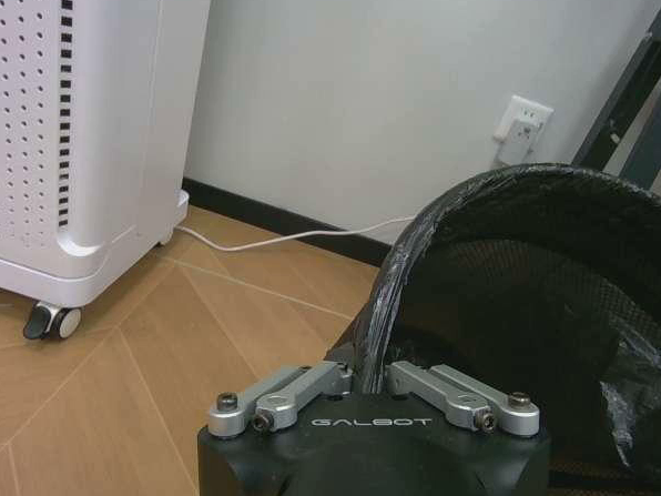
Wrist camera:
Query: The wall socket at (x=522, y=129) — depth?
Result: around 81.8 cm
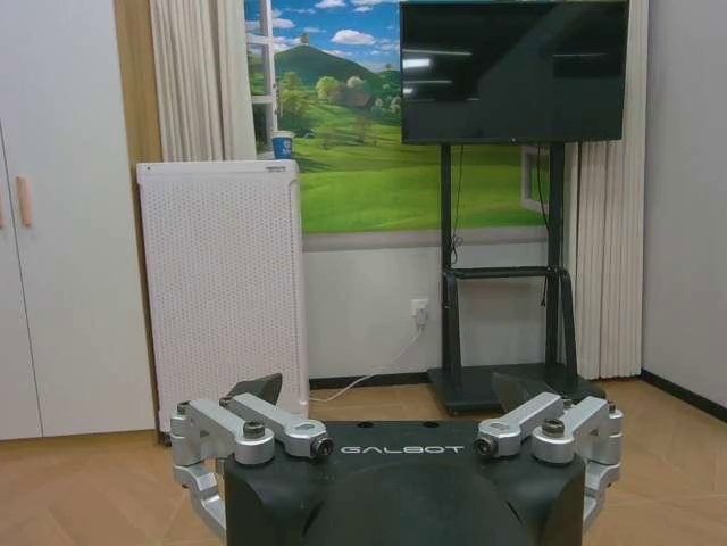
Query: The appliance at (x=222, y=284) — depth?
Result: around 162.4 cm
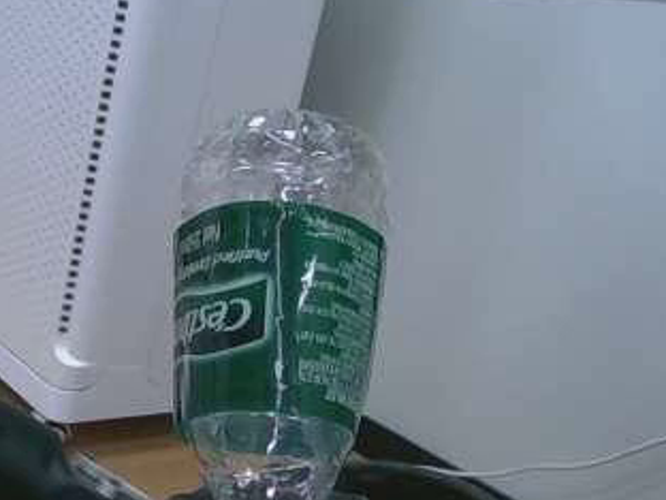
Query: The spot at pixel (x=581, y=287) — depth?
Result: around 106.1 cm
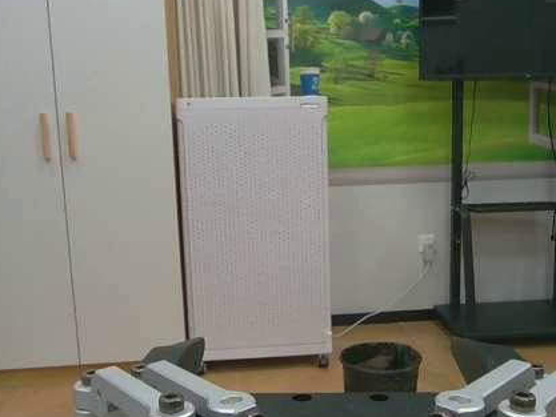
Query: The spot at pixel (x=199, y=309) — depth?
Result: around 200.3 cm
